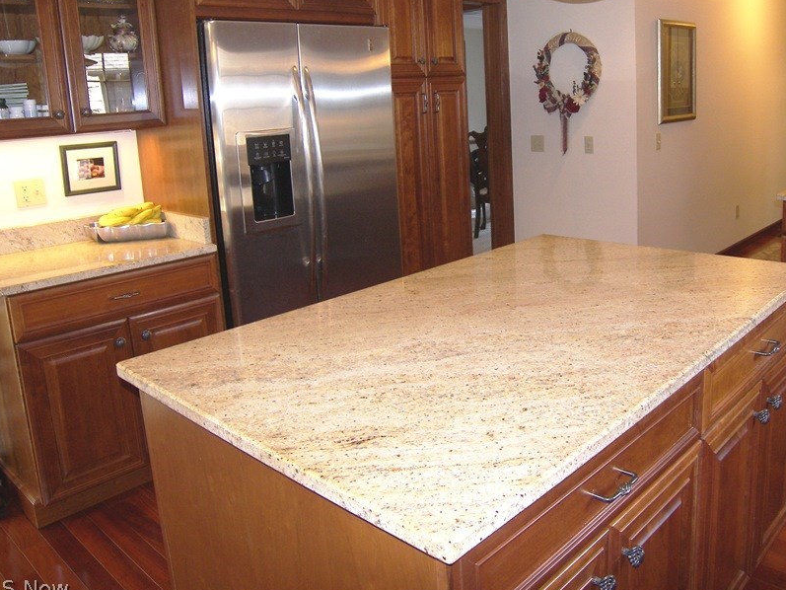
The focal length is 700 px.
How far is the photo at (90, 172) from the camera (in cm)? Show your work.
Endpoints: (62, 171), (119, 164)
Physical span: about 24.6 cm
Span in the image = sqrt((119 - 62)^2 + (171 - 164)^2) = 57 px
Depth = focal length * physical span / span in the image = 700 * 24.6 / 57 = 302.1 cm
